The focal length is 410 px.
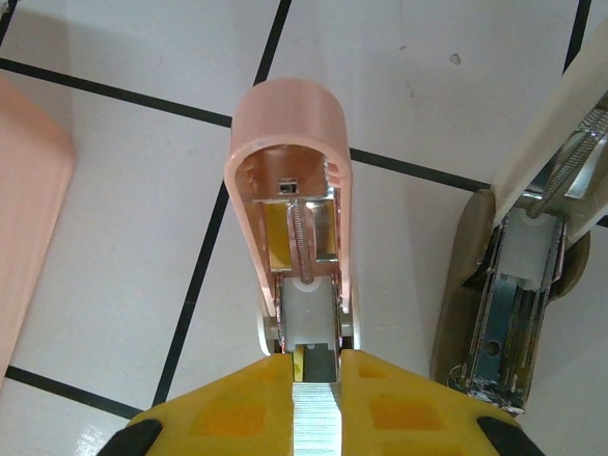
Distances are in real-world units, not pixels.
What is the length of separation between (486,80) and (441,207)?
1.82 inches

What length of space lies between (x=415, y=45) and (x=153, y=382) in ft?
0.467

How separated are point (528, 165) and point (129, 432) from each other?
9.4 centimetres

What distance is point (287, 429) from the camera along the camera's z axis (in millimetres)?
64

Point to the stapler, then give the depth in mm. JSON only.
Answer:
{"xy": [292, 193], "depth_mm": 72}

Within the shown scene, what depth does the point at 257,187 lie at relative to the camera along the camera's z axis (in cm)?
7.2

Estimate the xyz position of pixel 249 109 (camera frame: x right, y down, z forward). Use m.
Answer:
(-0.008, -0.018, 0.063)

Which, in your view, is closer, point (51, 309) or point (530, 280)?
point (530, 280)

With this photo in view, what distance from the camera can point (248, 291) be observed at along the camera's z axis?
133mm

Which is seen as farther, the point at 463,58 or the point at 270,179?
the point at 463,58

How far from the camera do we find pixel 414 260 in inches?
5.15

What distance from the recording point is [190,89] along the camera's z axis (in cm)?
14.3

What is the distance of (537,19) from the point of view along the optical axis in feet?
0.452

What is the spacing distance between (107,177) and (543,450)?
16.4cm

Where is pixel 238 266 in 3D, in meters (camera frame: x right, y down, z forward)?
(-0.022, 0.013, 0.134)

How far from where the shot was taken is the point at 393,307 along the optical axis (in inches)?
5.10

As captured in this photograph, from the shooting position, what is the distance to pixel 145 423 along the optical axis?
0.208 ft
